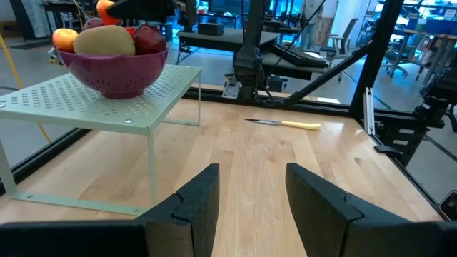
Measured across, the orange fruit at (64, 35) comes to 2.5 cm.
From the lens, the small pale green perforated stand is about 32.3 cm away.
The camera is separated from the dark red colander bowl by 29.7 cm.
